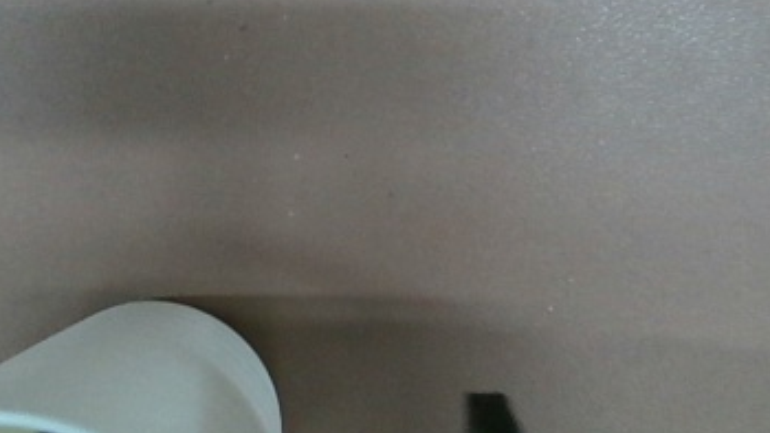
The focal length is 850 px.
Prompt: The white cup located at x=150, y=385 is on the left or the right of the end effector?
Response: Left

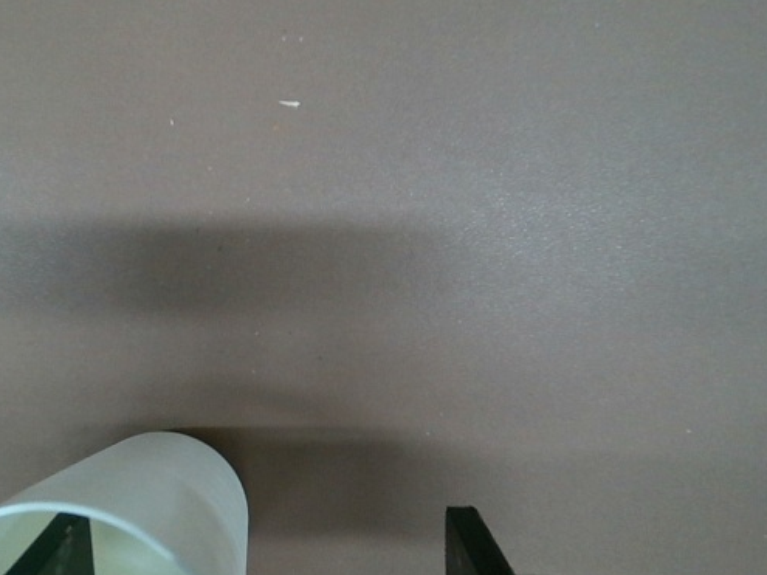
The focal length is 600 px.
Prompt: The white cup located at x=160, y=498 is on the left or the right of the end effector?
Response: Left

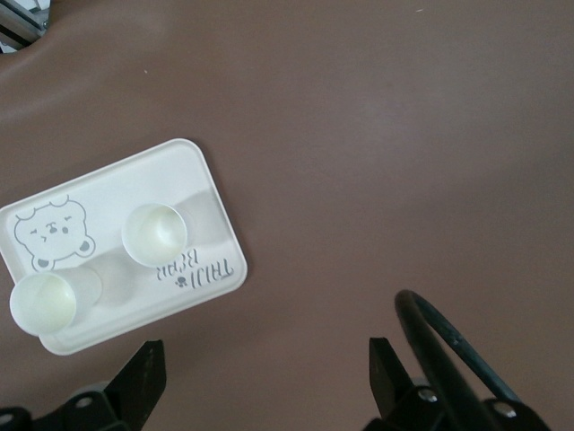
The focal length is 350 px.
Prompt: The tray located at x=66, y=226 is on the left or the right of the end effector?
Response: Left

